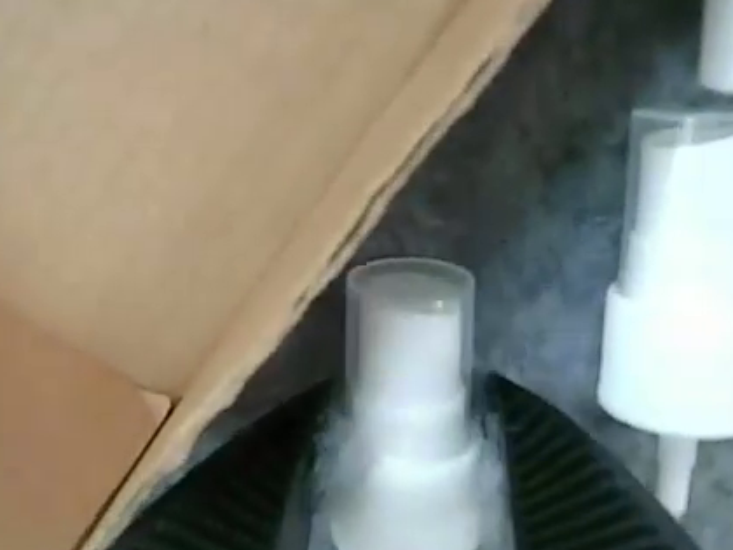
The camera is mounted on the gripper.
1. how far apart pixel (388, 339) and the cardboard box near (412, 137)
Answer in mm. A rough figure will do. Don't use digits.
thirty-eight millimetres
2. Camera distance of the cardboard box near (412, 137) (mm)? A rough figure will do. Don't use digits.
seventy-three millimetres
3. Can you tell how far pixel (205, 407) is from the camera (mm)? A rough figure will do. Don't use digits.
eighty-one millimetres
4. Quick one: depth of pixel (271, 124) (mm)? A rough figure will do. Don't use digits.
one hundred nine millimetres
5. Say the depth of pixel (388, 339). Answer in mm. A rough figure will do. Don't use digits.
one hundred five millimetres
6. Tell me how far into the scene pixel (226, 276) sits, measured from the camera. Answer in mm. A rough figure will do. Don't use digits.
one hundred seventeen millimetres
